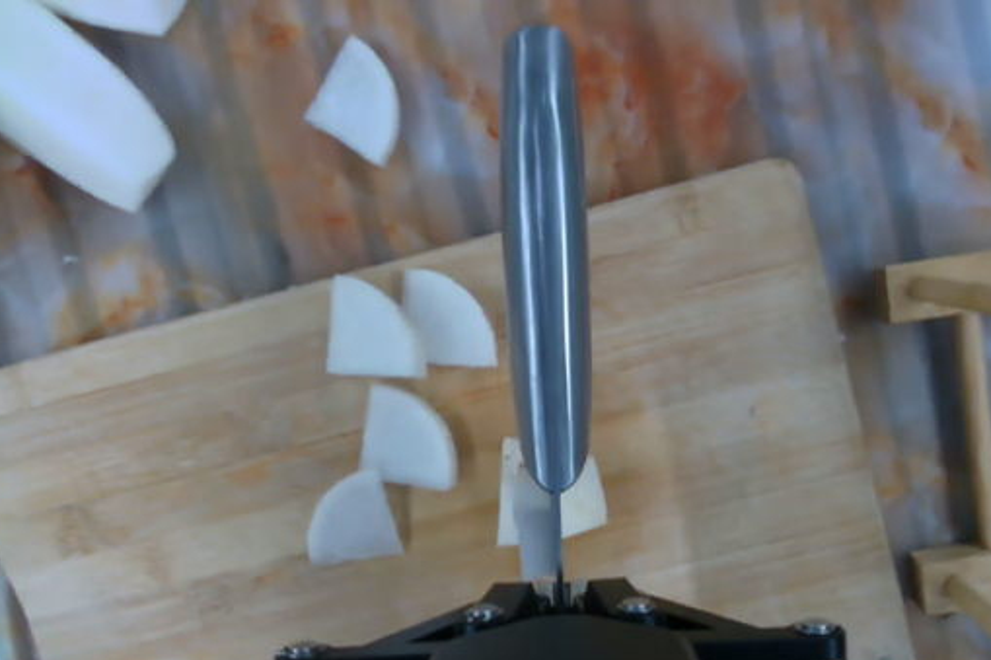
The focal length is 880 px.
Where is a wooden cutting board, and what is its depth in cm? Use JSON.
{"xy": [160, 444], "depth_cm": 34.0}
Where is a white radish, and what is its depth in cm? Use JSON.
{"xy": [26, 74], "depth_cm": 31.8}
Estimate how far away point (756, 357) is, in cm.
33.0
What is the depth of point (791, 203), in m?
0.32
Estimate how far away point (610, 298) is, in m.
0.33
